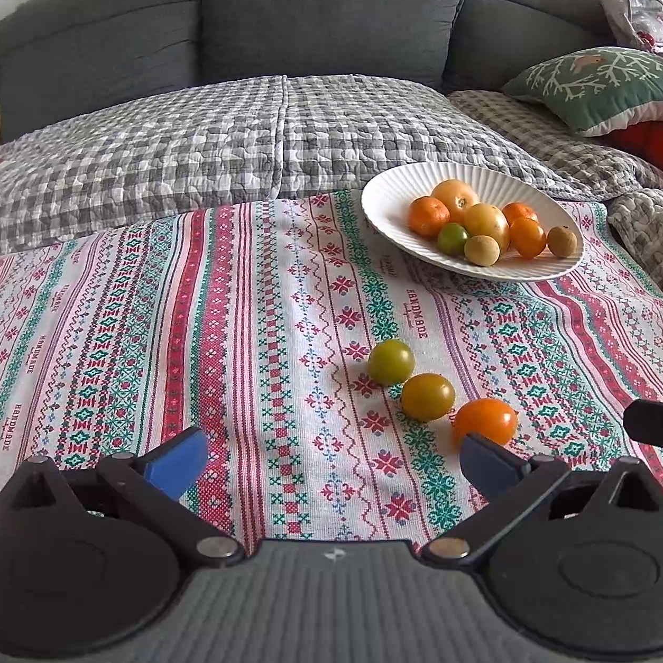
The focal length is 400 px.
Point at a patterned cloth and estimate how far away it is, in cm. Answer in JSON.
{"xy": [238, 322], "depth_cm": 27.5}
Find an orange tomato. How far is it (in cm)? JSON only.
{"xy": [526, 233], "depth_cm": 29.6}
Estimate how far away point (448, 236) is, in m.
0.306
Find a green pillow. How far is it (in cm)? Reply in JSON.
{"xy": [602, 90], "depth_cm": 40.2}
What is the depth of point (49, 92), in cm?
61.2
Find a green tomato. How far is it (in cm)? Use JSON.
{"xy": [391, 365], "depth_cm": 23.6}
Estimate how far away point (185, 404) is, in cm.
23.3
